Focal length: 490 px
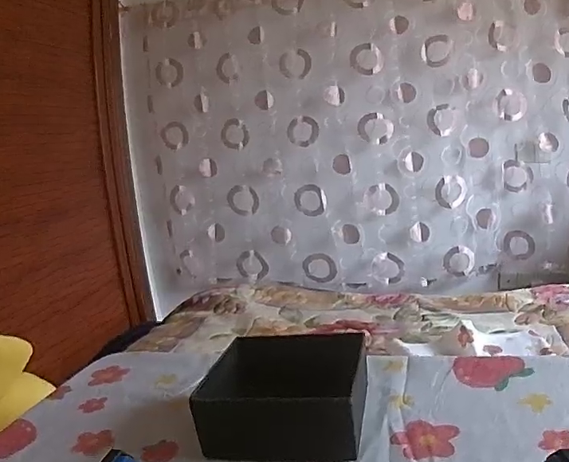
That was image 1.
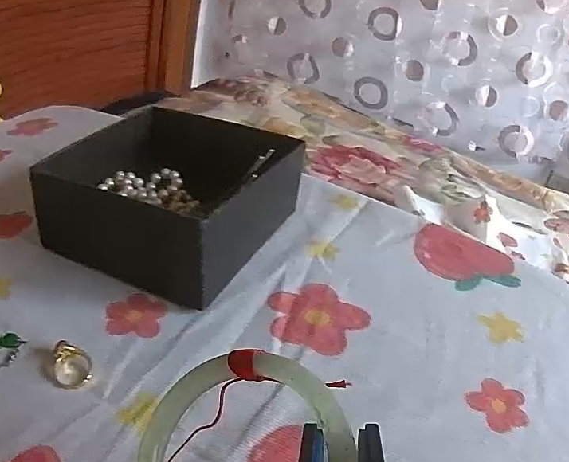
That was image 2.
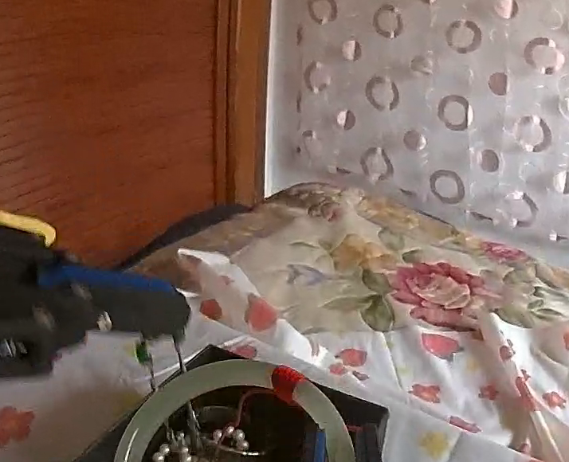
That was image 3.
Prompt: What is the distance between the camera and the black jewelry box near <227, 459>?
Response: 0.26m.

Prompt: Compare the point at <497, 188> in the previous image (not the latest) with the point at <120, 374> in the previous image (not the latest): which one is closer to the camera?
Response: The point at <120, 374> in the previous image (not the latest).

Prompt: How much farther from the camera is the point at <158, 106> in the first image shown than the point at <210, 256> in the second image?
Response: 2.12m.

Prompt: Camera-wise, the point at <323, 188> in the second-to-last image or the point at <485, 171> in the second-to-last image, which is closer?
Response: The point at <323, 188> in the second-to-last image.

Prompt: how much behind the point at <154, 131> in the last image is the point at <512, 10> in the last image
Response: 0.46m.

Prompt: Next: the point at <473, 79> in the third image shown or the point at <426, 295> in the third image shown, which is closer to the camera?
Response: The point at <426, 295> in the third image shown.

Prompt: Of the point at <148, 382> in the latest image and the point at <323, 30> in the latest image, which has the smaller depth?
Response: The point at <148, 382> in the latest image.

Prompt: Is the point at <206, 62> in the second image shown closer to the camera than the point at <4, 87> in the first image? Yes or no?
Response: No.

